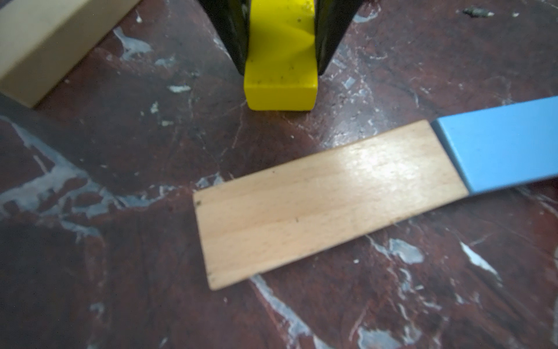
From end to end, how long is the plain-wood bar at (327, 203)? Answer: Roughly 0.089m
